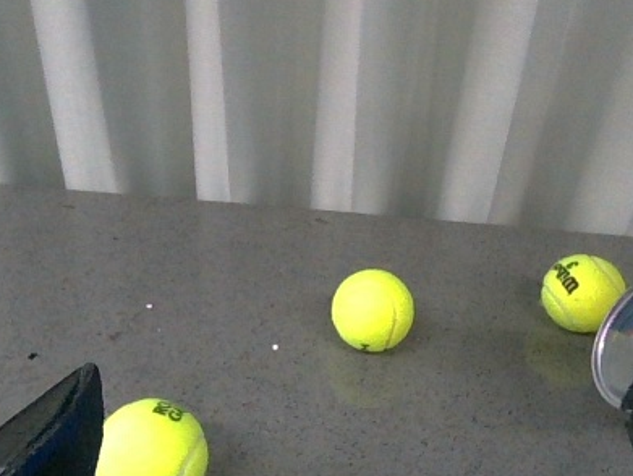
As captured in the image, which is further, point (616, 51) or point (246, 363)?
point (616, 51)

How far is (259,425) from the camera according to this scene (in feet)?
1.484

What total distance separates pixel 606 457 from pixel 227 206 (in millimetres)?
460

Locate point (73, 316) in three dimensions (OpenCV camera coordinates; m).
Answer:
(-0.207, 0.067, 0.543)

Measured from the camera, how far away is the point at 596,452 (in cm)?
45.2

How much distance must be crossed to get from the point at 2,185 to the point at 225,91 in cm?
30.0

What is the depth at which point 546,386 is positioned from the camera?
20.04 inches

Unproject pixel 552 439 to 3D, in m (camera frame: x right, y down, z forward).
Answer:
(0.169, 0.144, 0.460)

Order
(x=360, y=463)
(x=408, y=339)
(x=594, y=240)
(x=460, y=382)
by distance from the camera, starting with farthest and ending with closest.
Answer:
(x=594, y=240)
(x=408, y=339)
(x=460, y=382)
(x=360, y=463)

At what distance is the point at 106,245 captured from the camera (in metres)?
0.647

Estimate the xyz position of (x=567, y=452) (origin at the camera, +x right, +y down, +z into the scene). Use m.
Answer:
(0.176, 0.150, 0.450)

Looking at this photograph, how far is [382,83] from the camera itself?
662 millimetres

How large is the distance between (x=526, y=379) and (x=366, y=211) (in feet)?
0.945

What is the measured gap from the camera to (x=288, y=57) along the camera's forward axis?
66.7 cm

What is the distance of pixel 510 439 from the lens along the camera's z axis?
45.7cm

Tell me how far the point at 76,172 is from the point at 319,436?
1.491 ft

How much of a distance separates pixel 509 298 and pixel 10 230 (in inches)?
19.90

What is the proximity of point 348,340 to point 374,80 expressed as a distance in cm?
28.3

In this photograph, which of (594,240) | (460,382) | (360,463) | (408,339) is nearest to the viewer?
(360,463)

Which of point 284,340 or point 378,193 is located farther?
point 378,193

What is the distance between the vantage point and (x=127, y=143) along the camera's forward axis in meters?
0.727

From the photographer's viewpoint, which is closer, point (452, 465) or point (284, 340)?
point (452, 465)

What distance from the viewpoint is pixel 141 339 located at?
52.1 cm
